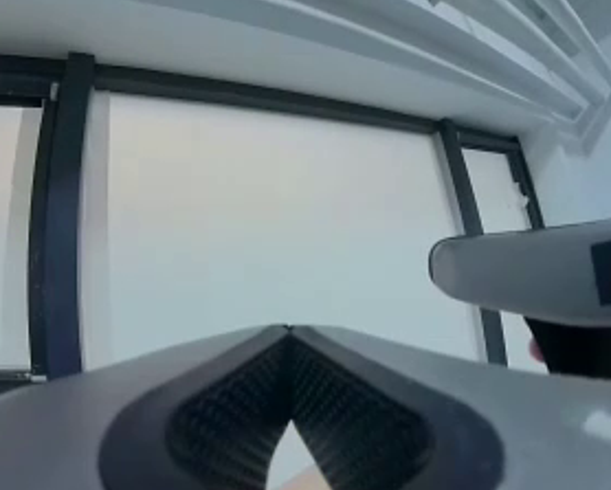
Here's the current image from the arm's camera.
Find the distance between pixel (548, 179) and the camera. Reply in plain English.
That's 189.4cm.
Find the distance between pixel (45, 275) and the camera. Reply in plain English.
That's 62.4cm.
Find the distance between pixel (192, 31) and the camera. Reply in plain English.
That's 69.9cm.
Find the distance between pixel (25, 249) and the camera. Reply in plain English.
That's 66.0cm.
Find the distance between pixel (332, 3) and the camera. Reply in plain English.
That's 89.6cm.
Find the distance between pixel (234, 75) and the camera. Reply in plain English.
That's 94.2cm.
